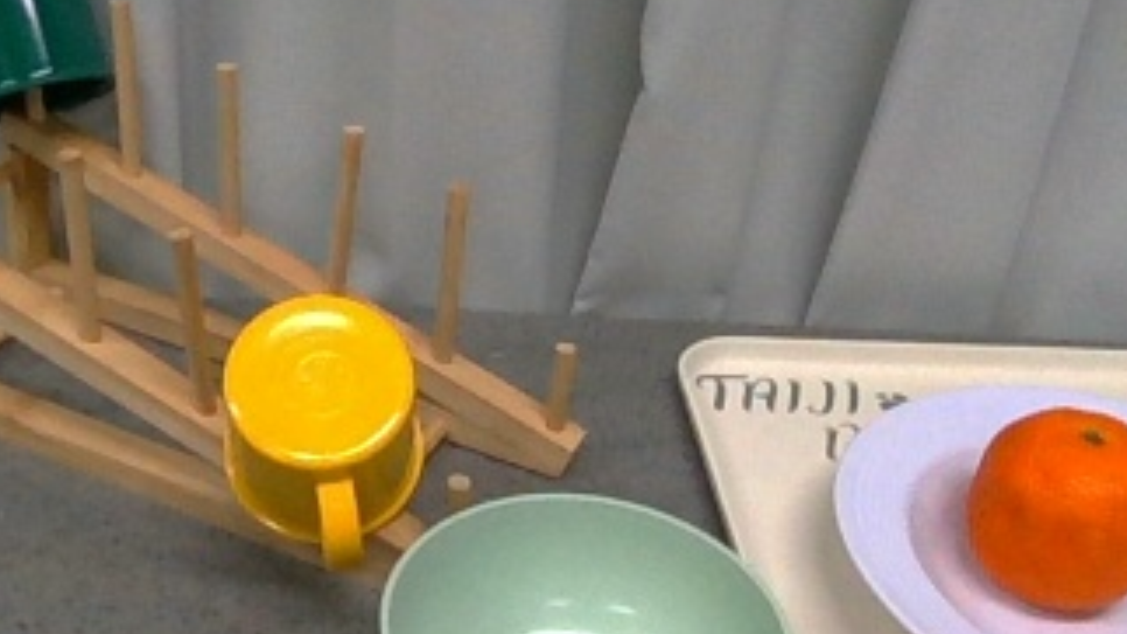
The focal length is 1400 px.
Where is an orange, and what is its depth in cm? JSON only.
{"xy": [1072, 506], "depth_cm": 52.2}
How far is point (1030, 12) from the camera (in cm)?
64.7
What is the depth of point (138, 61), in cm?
66.4
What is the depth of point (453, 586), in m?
0.500
